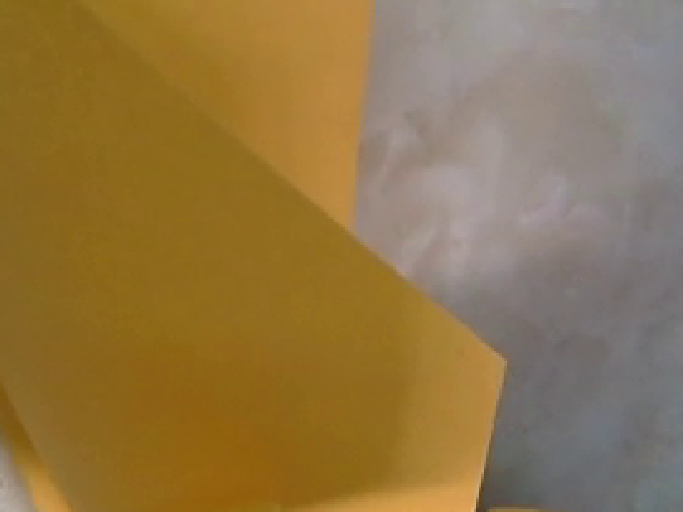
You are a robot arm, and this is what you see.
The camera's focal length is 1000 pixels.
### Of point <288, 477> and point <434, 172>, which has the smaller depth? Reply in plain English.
point <288, 477>

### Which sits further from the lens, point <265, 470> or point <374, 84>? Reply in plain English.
It would be point <374, 84>.

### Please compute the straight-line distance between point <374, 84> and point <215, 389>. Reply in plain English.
Somewhere around 5.4 centimeters.

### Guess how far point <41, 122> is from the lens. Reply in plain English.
Roughly 8.0 centimeters.

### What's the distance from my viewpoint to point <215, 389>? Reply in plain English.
Estimated at 9.4 centimeters.

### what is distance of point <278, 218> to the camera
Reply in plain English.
I'd say 9.1 centimeters.

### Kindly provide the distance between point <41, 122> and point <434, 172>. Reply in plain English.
They're about 7.4 centimeters apart.

